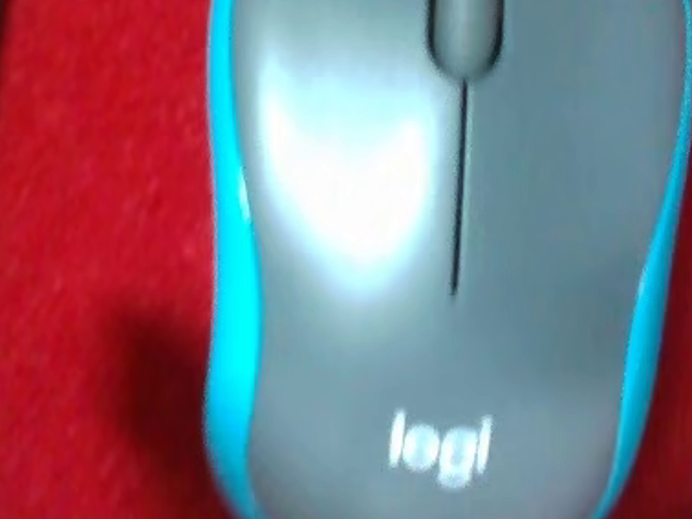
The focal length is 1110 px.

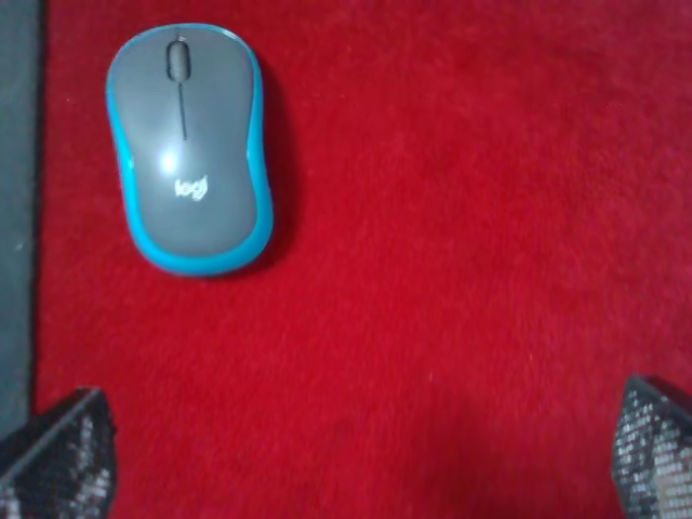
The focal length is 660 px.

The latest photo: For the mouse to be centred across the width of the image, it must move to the right.
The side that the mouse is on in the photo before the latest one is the right.
